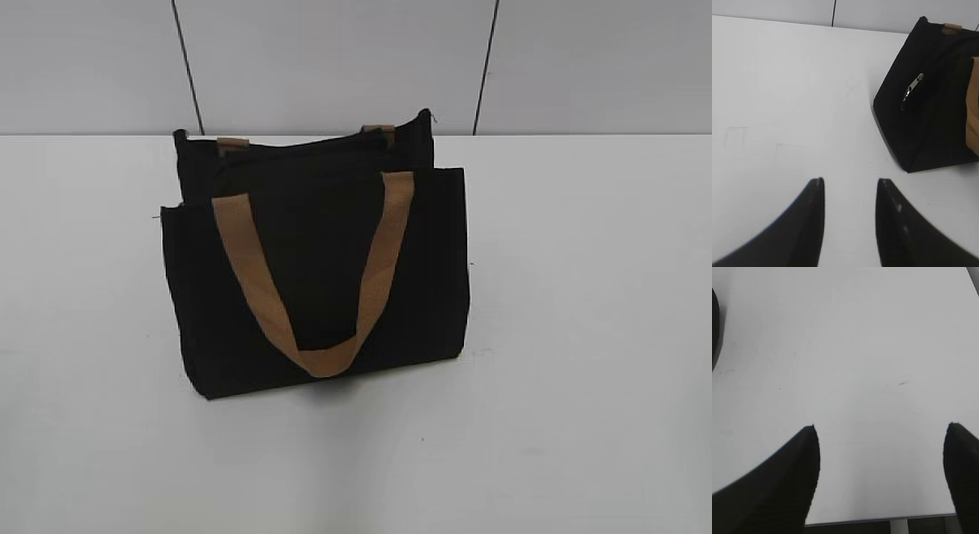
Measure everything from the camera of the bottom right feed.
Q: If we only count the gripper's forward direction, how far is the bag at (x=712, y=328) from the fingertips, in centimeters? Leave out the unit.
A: 29.4
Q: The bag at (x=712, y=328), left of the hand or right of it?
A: left
